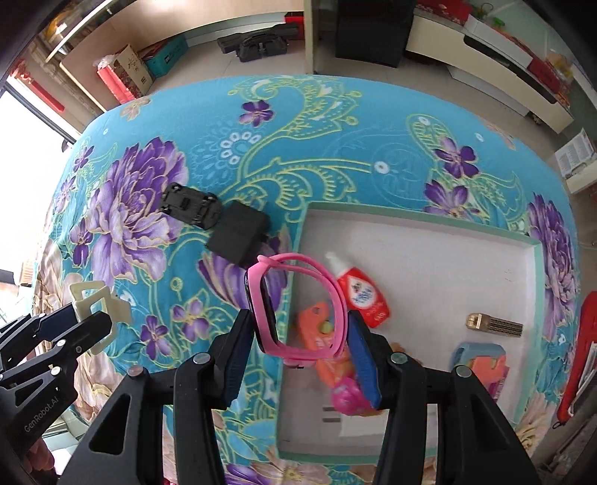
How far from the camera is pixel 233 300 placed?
0.204 m

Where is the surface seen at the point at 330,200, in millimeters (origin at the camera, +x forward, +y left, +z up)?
(213, -31, 54)

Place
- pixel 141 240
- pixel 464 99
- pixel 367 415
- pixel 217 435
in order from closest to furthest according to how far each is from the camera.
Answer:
pixel 367 415
pixel 217 435
pixel 141 240
pixel 464 99

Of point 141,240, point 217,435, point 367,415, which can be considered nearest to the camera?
point 367,415

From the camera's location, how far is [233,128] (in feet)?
0.757

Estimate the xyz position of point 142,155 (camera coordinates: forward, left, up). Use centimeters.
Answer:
(24.3, 21.7, 14.2)

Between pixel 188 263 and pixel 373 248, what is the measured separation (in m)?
0.179

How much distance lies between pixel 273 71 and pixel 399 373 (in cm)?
116.3

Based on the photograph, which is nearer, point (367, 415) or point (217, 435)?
point (367, 415)

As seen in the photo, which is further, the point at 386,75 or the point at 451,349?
the point at 386,75

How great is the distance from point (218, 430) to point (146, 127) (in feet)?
1.352

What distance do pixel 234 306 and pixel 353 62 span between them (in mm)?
1187

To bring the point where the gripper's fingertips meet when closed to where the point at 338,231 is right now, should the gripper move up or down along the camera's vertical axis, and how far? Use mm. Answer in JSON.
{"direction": "up", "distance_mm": 59}

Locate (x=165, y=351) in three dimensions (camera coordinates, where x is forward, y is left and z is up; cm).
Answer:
(19.4, 13.7, -9.8)

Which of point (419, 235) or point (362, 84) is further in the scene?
point (362, 84)

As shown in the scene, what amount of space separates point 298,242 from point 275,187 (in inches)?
2.91

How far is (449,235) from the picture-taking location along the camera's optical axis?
0.195 metres

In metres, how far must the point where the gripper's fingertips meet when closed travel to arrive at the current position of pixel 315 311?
0.046

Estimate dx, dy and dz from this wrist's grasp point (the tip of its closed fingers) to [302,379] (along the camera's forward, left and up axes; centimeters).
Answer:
(5.3, -0.3, -7.2)

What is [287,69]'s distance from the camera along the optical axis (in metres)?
0.795

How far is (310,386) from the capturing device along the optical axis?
0.590 ft

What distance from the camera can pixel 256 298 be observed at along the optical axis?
11.2 cm

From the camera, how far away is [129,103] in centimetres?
27.5

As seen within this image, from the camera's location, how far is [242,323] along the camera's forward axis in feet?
0.325

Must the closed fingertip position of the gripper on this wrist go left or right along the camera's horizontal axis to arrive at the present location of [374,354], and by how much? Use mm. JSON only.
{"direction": "right", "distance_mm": 27}

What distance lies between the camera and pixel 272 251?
212 mm

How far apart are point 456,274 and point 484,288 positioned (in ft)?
0.142
